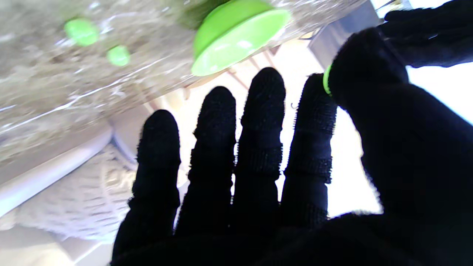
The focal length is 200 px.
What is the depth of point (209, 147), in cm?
9.6
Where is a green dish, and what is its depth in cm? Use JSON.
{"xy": [240, 26], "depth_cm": 21.6}
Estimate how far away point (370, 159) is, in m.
0.059
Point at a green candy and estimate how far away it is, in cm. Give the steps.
Position in the image: (81, 30)
Opposite edges: (73, 40), (91, 22)
Apparent size = √((91 - 73)² + (40 - 22)²) = 25 px
Real size ≈ 2.2 cm
Distance from the camera = focal length × real size / apparent size = 200 × 2.2 / 25 = 17.6 cm
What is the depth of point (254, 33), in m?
0.292
